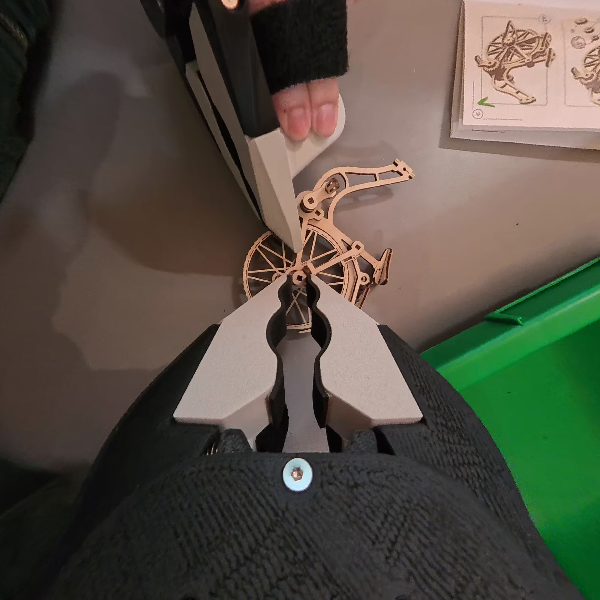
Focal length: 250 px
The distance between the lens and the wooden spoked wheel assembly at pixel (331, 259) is 158 mm.
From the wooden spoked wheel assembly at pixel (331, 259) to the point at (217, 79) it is 100 mm.
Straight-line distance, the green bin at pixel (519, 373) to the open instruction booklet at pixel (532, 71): 195 mm.
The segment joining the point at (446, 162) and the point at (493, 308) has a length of 105 mm.
